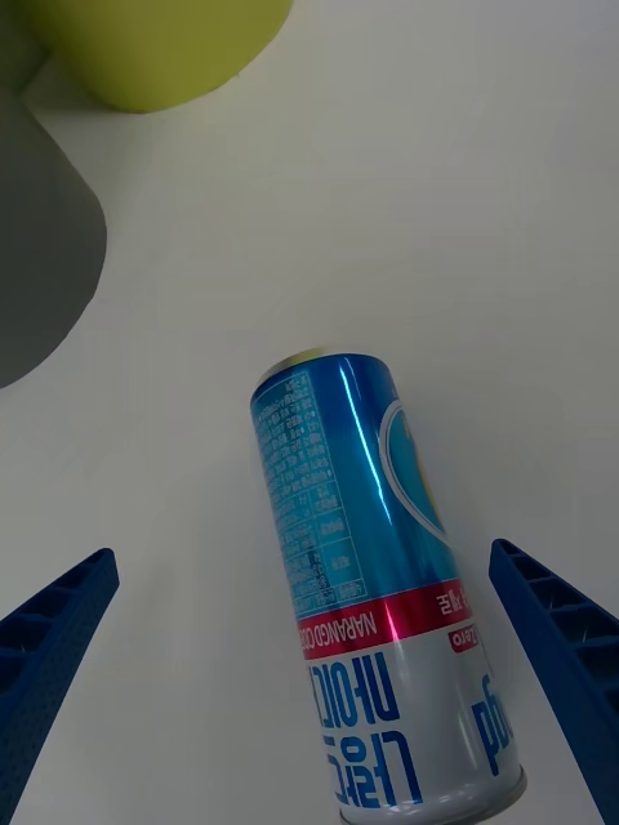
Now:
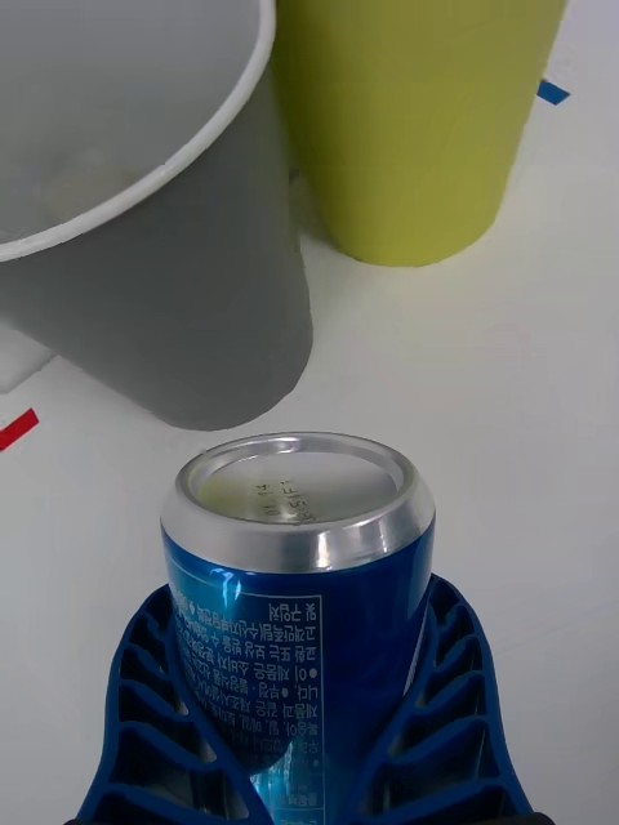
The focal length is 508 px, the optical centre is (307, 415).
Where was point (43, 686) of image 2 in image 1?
out of view
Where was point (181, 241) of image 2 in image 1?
out of view
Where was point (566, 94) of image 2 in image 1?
out of view
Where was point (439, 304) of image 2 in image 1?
[248, 120]
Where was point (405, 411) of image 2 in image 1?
[237, 262]
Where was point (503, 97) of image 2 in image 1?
out of view
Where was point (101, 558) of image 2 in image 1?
out of view
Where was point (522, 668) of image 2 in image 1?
hidden
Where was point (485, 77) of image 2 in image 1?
out of view
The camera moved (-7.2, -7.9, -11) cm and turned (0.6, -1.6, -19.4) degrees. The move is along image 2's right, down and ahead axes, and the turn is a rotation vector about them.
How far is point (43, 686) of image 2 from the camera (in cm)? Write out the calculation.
Match in image 1: out of view, so can't triangulate
Depth by eye: about 33.9 cm
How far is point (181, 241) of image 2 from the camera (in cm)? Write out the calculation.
Match in image 1: out of view, so can't triangulate
Depth by eye: about 20.6 cm
